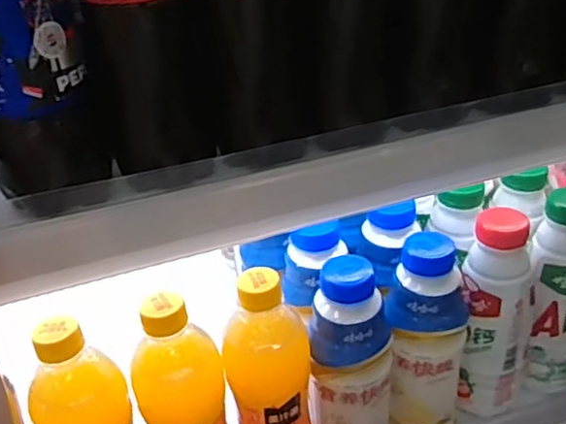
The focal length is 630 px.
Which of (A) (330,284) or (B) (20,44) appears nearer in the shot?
(B) (20,44)

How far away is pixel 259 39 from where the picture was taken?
36.9 cm

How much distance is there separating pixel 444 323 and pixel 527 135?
0.508 feet

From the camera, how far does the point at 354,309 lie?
44.6 cm

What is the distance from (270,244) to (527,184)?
23.1cm

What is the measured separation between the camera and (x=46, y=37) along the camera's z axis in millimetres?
320

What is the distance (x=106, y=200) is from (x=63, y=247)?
0.038 meters

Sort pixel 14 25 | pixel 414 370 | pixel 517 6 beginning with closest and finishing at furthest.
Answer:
pixel 14 25 → pixel 517 6 → pixel 414 370

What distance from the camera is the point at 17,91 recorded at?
32.6cm

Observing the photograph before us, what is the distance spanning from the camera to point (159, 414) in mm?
427

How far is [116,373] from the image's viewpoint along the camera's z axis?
1.382ft

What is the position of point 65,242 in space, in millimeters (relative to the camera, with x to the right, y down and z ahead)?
(-132, 18, 384)

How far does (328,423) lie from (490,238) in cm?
19.2

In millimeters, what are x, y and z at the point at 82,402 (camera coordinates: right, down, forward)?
(-130, 123, 408)

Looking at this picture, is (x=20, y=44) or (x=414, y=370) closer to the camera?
(x=20, y=44)

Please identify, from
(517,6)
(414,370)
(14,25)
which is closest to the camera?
(14,25)

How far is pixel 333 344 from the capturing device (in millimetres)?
454

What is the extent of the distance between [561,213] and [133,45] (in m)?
0.352

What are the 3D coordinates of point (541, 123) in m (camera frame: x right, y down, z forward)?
(0.190, -0.065, 0.456)

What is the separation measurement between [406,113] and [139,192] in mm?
188

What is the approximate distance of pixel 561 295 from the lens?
513 millimetres

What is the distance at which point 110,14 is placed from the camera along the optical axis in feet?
1.115
